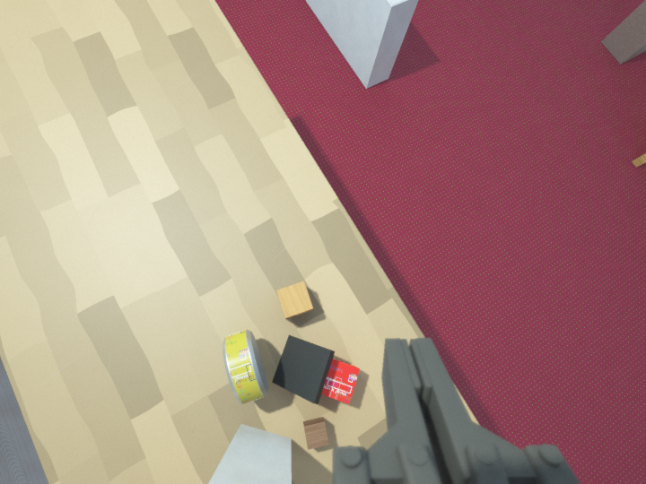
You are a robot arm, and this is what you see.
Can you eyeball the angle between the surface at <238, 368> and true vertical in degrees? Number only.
89
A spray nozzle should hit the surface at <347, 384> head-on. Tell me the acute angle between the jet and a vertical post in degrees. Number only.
0
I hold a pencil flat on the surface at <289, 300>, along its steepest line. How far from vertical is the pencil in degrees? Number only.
90
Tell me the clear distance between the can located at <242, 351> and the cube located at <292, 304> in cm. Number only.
4.7
